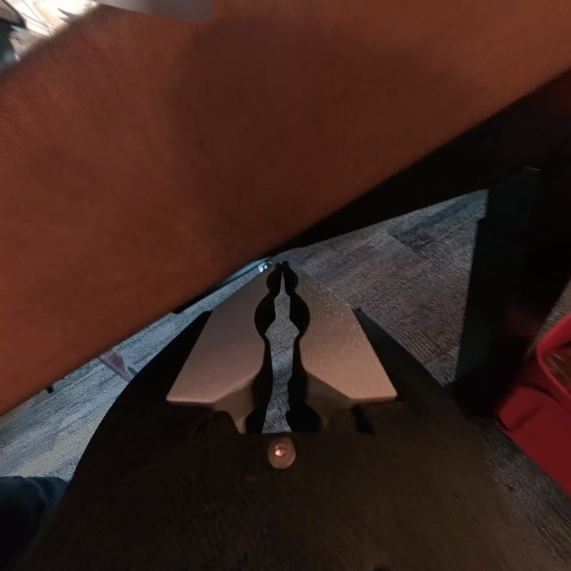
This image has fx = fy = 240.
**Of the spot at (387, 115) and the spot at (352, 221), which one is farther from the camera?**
the spot at (352, 221)

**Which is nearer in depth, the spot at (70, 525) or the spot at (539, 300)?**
the spot at (70, 525)

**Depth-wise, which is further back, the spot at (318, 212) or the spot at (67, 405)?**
the spot at (67, 405)

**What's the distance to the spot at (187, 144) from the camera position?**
1.6 inches

